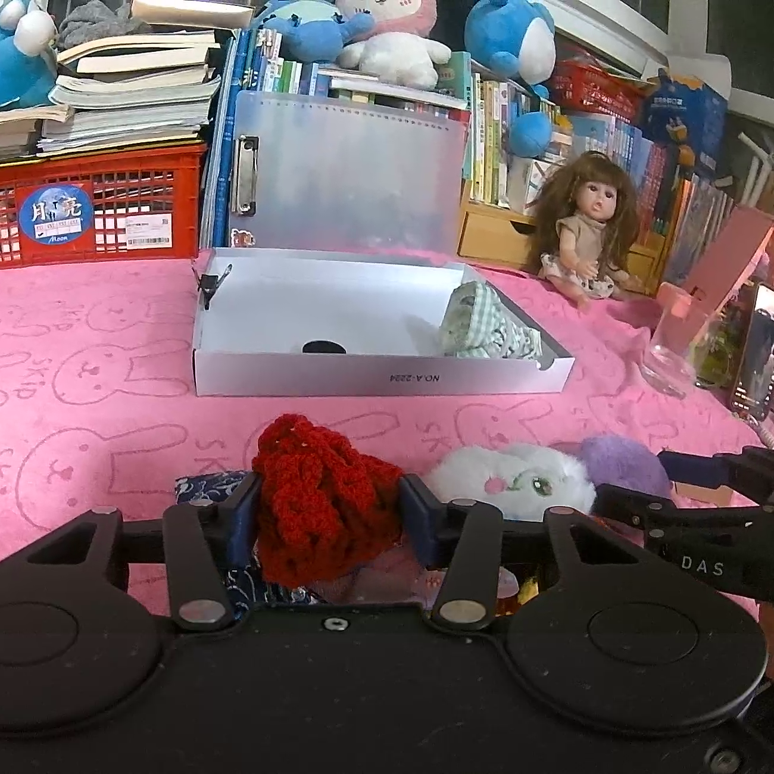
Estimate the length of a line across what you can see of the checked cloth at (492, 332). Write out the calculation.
Actual size: about 4.9 cm
Opposite edges: (489, 358), (497, 294)
Size in pixels = sqrt((497 - 489)^2 + (358 - 294)^2) = 64 px
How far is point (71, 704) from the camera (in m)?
0.04
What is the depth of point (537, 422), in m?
0.32
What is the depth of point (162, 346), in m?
0.34
